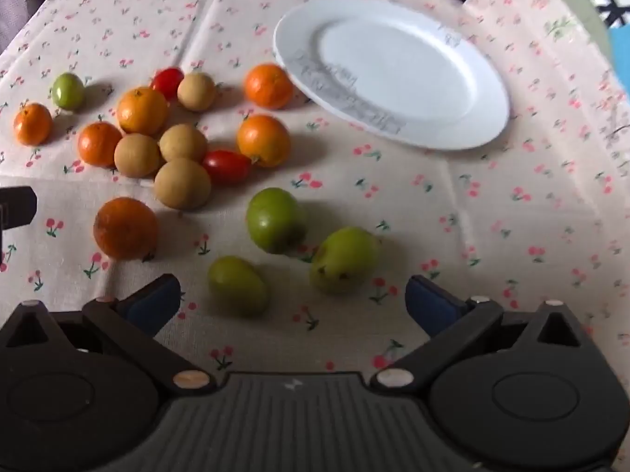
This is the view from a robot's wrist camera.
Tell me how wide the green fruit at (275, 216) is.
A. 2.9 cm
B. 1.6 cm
A
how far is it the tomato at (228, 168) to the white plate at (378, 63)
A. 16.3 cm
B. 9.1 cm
A
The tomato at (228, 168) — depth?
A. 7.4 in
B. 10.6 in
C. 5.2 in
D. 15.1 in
A
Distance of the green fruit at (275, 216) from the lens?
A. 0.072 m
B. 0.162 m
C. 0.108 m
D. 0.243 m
B
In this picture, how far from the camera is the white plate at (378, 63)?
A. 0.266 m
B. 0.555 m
A
